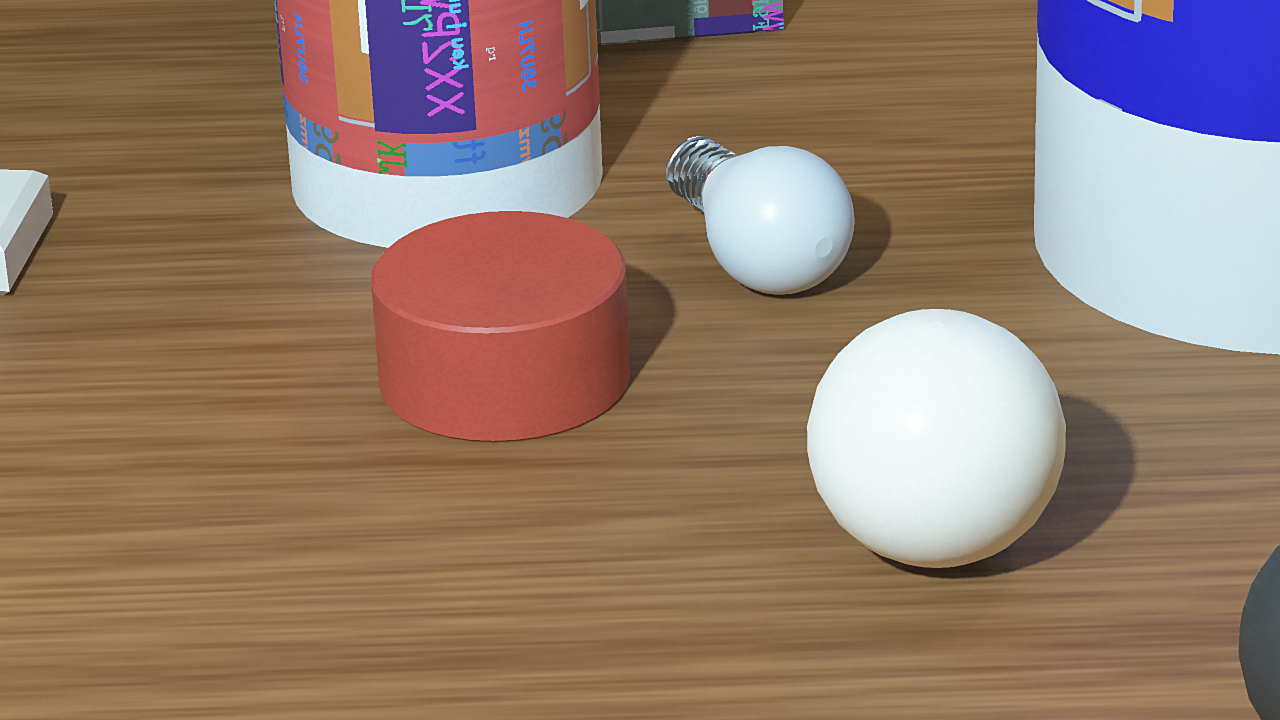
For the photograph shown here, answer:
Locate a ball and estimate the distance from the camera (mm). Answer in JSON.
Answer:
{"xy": [936, 438], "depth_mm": 561}

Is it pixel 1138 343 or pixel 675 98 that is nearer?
pixel 1138 343

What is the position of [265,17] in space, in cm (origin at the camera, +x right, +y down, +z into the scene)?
(-7.7, -7.1, 77.6)

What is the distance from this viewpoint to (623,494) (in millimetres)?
608

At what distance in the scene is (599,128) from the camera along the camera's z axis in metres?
0.702

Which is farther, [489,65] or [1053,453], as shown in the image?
[489,65]

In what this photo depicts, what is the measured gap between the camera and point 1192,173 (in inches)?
24.77

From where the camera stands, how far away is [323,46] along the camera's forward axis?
2.203 ft

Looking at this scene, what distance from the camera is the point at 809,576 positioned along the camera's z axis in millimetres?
585

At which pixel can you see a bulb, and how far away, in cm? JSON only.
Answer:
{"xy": [767, 212], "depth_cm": 64.9}

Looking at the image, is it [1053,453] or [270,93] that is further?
[270,93]

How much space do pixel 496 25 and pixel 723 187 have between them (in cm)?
5.0

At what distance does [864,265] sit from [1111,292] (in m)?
0.047

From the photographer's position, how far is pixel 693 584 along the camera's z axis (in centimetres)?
58.4

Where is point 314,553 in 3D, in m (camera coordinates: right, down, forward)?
(-0.052, 0.031, 0.596)

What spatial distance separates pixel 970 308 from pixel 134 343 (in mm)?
146

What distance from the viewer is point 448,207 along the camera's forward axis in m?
0.680

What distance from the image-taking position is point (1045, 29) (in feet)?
2.136

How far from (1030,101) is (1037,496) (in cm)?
17.5
